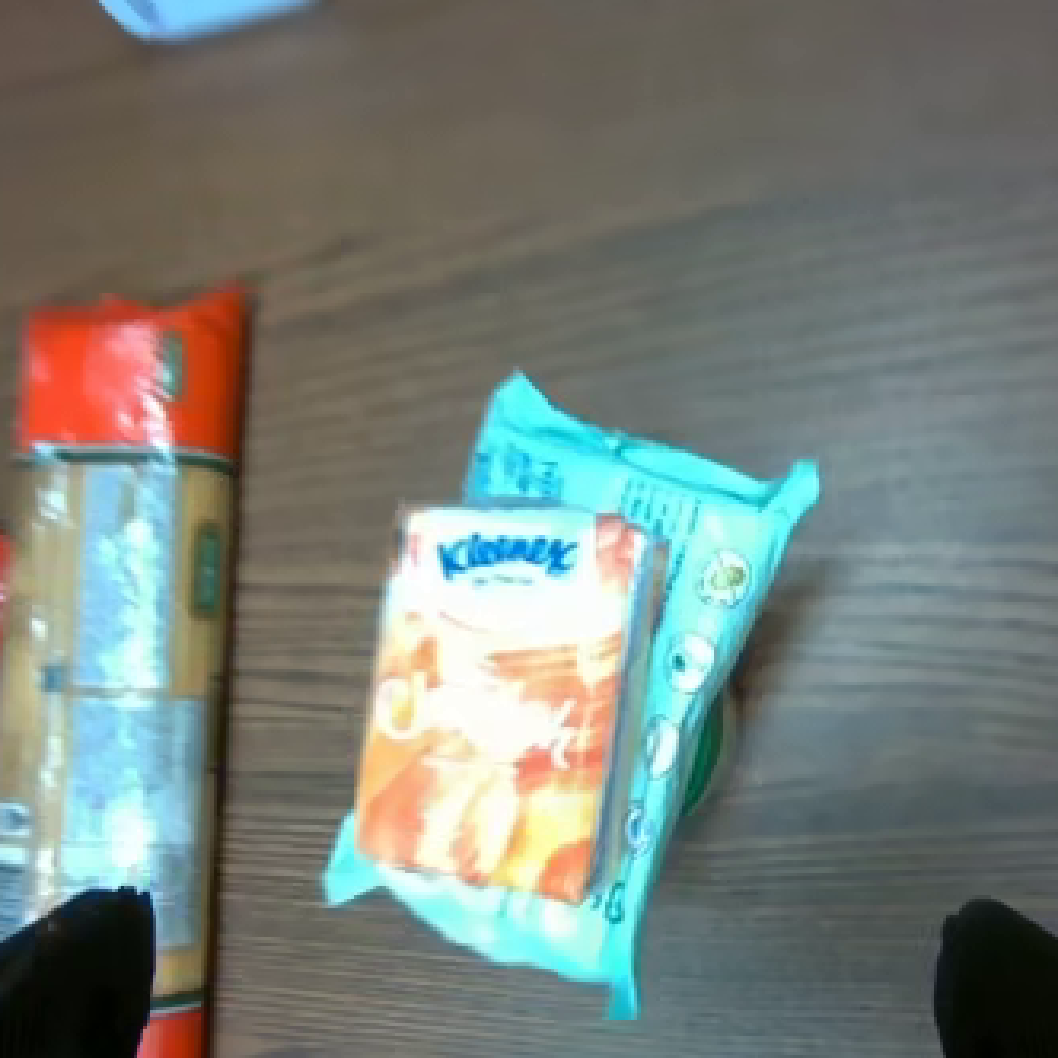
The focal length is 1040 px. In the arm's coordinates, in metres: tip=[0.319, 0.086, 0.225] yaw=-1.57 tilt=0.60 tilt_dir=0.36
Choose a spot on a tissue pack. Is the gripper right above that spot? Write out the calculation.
Tissue pack: at (508, 718)
Going straight down, the gripper lands at: (705, 797)
Gap right in the image ≈ -0.033 m
Gap up in the image ≈ 0.019 m
Image right, in the arm's axes = (cos(yaw), sin(yaw)) = (cos(-1.57), sin(-1.57)) = (0.001, -1.000)
Image up, in the arm's axes = (-sin(yaw), cos(yaw)) = (1.000, 0.001)
Move = gap right × image right + gap up × image up = -0.033 × (0.001, -1.000) + 0.019 × (1.000, 0.001) = (0.019, 0.033) m
Target = tip + move = (0.319, 0.086) + (0.019, 0.033) = (0.338, 0.119) m
Distance to move = √(0.019² + 0.033²) = 0.038 m
Lined up (within 0.02 m)? 0.038 ≥ 0.02, so no
